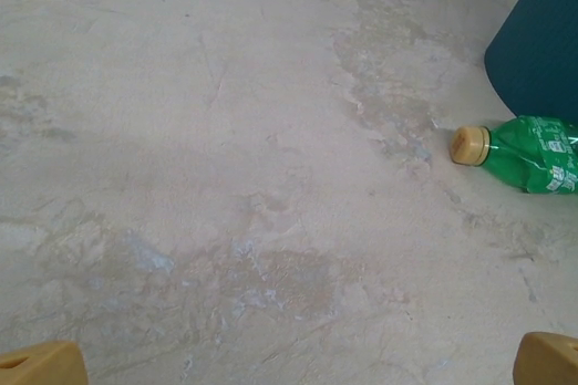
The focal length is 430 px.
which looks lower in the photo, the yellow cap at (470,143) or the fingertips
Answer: The fingertips.
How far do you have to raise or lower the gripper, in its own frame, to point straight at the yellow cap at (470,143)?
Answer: 3.6 cm down.
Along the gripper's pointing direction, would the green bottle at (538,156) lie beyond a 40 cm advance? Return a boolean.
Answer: False
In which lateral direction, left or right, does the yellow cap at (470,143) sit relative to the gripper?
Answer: Right.
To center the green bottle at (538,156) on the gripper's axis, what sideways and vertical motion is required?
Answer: 18.9 cm right, then 4.5 cm down.
